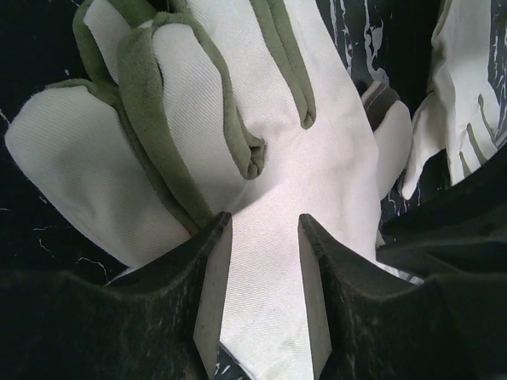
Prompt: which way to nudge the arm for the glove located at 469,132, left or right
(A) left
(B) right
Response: (B) right

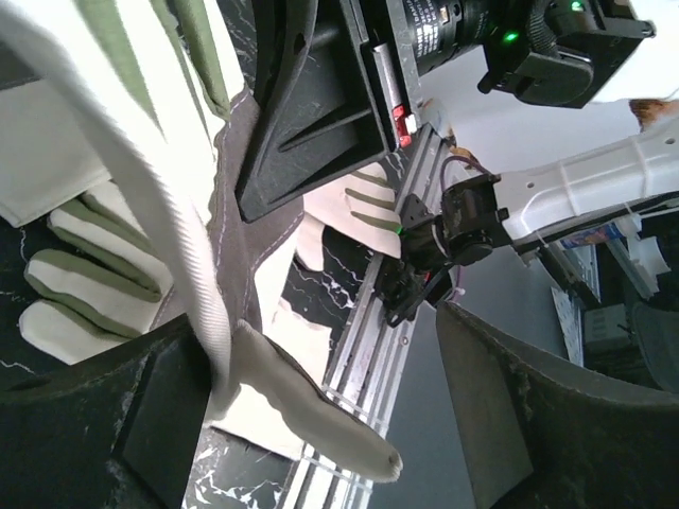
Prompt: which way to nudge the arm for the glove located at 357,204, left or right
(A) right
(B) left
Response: (A) right

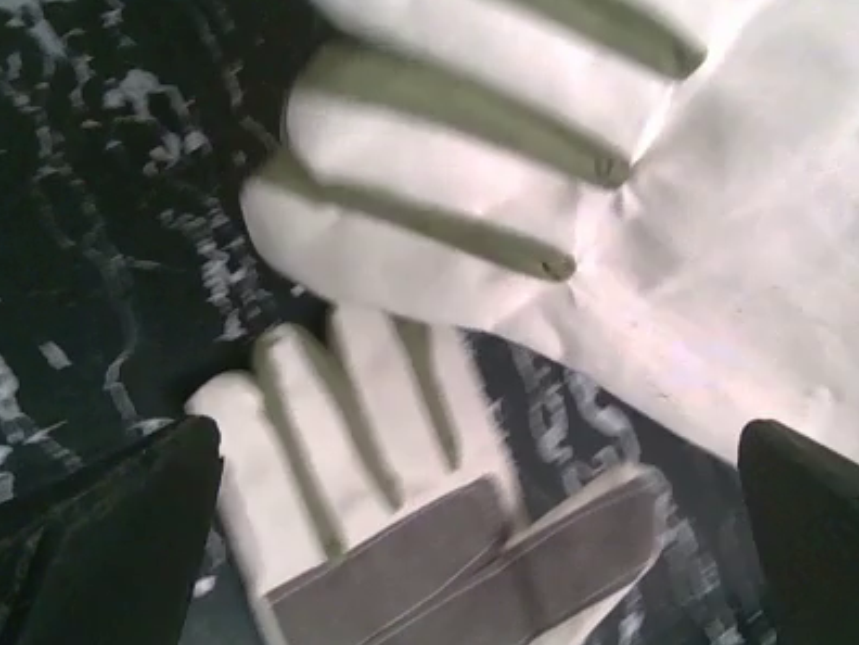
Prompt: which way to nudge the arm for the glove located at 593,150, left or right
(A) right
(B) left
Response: (A) right

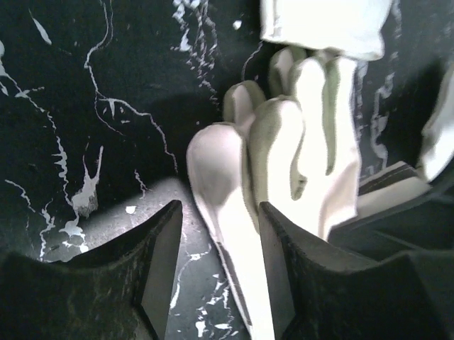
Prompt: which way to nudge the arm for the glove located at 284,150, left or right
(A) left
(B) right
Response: (B) right

